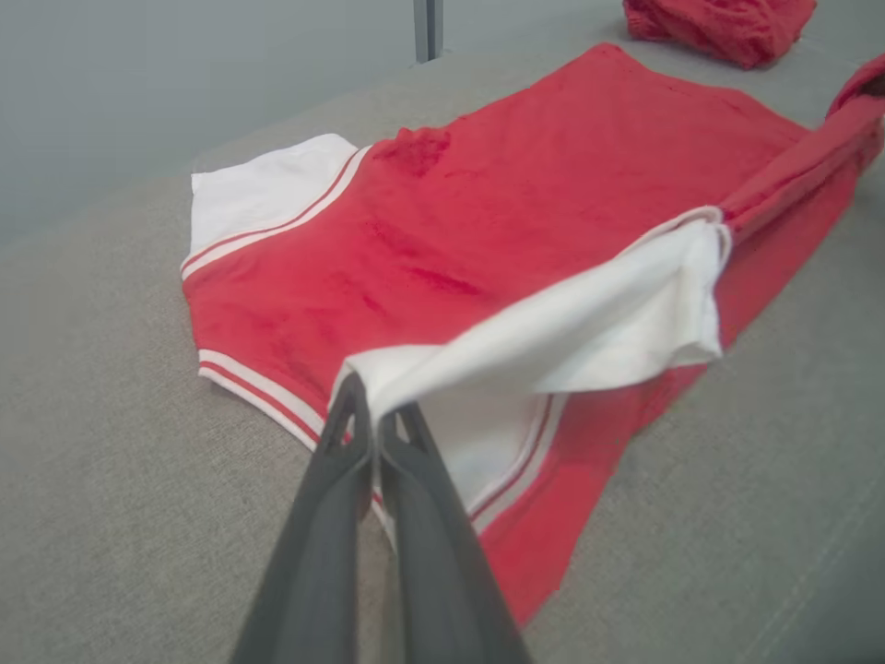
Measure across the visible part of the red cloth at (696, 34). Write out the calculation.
Actual size ≈ 14.4 cm
Opposite edges: (631, 34), (799, 34)
Size in the image = 799 - 631 = 168 px
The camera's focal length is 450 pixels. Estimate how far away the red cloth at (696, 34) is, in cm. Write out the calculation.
Depth = focal length · actual size / size in the image = 450 · 14.4 / 168 = 38.6 cm
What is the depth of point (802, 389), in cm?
20.8
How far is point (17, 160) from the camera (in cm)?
53.5
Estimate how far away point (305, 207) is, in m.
0.296
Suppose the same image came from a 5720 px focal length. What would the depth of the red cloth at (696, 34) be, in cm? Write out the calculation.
Depth = focal length · actual size / size in the image = 5720 · 14.4 / 168 = 490.3 cm
